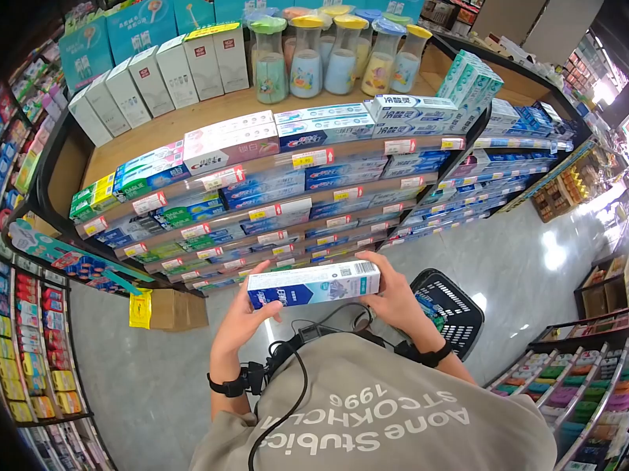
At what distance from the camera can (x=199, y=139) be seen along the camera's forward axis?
436mm

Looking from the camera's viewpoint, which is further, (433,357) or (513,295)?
(513,295)

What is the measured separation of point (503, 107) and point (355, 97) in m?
0.48

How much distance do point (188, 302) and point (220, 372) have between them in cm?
105.0

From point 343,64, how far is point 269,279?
1.756 ft

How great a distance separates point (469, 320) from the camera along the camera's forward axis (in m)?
1.14

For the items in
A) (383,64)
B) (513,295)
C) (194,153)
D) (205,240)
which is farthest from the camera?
(513,295)

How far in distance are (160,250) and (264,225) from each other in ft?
1.29

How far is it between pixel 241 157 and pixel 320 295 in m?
0.32

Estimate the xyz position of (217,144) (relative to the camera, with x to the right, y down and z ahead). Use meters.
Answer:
(-0.196, -0.181, 0.433)

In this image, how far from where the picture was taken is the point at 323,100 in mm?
561

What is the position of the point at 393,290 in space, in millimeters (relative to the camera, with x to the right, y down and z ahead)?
(128, 91, 377)

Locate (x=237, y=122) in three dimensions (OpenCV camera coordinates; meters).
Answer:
(-0.166, -0.240, 0.459)

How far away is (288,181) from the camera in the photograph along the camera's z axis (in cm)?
62.1

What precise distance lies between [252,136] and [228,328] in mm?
360

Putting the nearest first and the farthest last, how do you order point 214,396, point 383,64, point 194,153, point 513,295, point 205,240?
point 214,396
point 194,153
point 383,64
point 205,240
point 513,295

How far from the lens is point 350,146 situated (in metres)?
0.55

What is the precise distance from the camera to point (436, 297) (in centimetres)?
142.1

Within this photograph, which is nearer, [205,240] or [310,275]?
[310,275]

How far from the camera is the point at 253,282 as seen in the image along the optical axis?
15.21 inches

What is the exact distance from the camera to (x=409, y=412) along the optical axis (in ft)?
0.72

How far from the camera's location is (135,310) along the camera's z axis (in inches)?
38.98
